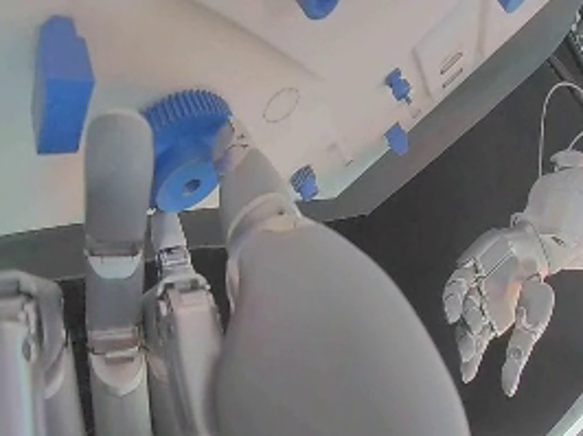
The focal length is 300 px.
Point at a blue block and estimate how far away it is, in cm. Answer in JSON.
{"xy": [66, 86], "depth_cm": 5.5}
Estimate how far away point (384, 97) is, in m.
0.214
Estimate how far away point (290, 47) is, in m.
0.105
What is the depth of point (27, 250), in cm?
14.6
